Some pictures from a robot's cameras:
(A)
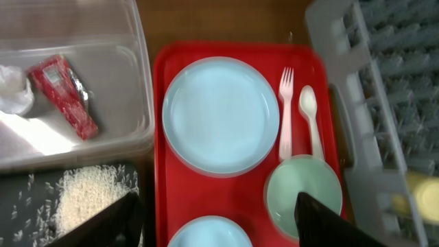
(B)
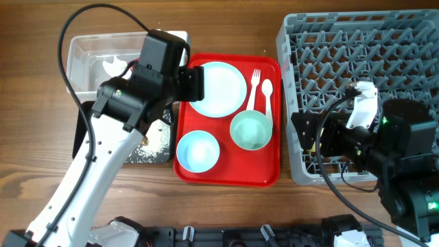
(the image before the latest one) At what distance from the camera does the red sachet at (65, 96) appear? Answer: 32.1cm
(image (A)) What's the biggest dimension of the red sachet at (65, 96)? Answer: 13.9cm
